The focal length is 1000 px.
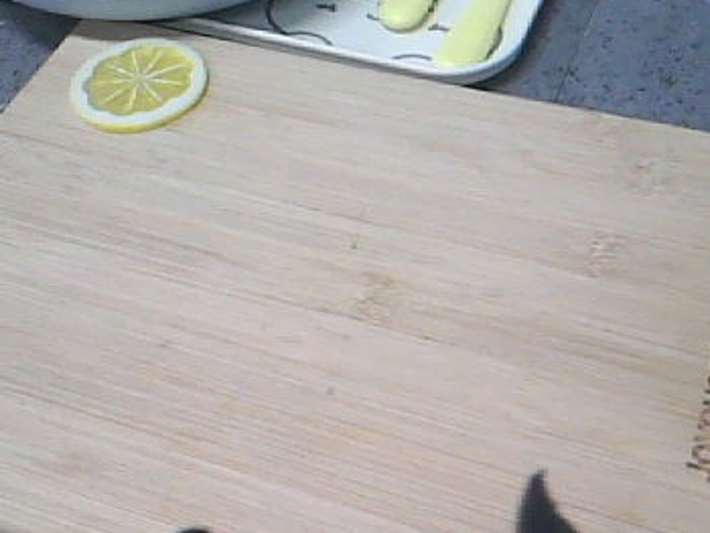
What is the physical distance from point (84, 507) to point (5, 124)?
0.187m

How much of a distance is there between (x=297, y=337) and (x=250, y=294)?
0.088 feet

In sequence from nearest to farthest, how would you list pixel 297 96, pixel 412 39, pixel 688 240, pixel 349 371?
pixel 349 371
pixel 688 240
pixel 297 96
pixel 412 39

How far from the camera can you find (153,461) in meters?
0.318

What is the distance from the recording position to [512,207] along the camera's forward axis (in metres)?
0.378

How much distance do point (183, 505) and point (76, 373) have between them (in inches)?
2.62

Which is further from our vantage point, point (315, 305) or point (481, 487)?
point (315, 305)

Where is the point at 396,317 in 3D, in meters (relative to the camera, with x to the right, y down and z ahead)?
(0.015, 0.018, 0.348)

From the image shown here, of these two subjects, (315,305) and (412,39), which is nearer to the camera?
(315,305)

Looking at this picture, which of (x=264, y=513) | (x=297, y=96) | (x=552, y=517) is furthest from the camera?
(x=297, y=96)

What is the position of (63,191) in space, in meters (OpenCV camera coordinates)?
(-0.115, -0.029, 0.398)

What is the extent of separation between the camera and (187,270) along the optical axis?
0.369 m

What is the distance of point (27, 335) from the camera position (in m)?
0.354

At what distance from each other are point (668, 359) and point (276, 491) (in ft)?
0.443

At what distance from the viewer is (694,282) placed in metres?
0.349

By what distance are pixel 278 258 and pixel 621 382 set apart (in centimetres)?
13.0

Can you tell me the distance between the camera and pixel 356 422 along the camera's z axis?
322 millimetres

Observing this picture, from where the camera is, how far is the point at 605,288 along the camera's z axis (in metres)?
0.350

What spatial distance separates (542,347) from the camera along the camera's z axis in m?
0.335

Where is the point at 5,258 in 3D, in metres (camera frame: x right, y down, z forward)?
(-0.131, -0.003, 0.377)

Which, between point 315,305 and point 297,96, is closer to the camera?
point 315,305

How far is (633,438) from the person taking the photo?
12.23 inches

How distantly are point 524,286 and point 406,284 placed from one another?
42 mm
